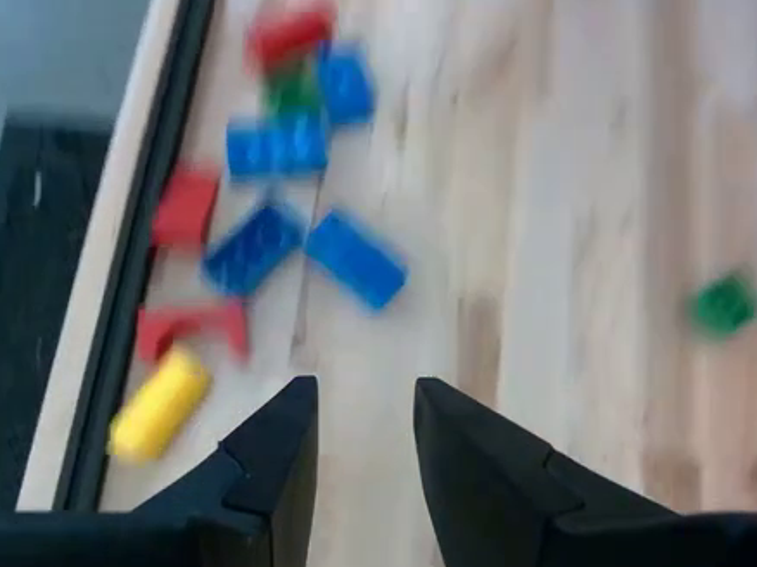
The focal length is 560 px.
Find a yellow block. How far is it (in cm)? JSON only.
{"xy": [156, 414], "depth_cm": 30.9}
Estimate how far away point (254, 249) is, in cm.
34.3
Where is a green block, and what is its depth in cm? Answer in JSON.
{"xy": [723, 303], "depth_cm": 34.6}
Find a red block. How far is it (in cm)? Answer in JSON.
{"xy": [166, 322], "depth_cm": 31.9}
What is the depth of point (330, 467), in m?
0.332
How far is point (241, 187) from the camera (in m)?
0.371
